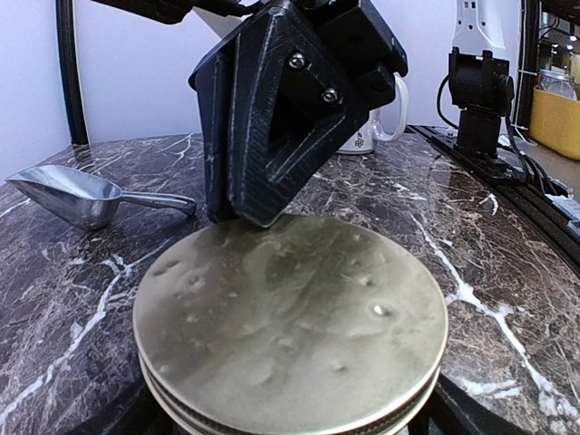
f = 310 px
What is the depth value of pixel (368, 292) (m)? 0.074 m.
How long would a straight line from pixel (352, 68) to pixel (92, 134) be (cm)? 70.1 cm.
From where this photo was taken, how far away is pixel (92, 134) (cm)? 62.2 cm.
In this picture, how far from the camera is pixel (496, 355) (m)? 0.119 m.
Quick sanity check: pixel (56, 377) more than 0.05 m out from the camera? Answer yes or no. Yes.
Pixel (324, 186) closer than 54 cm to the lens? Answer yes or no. Yes.
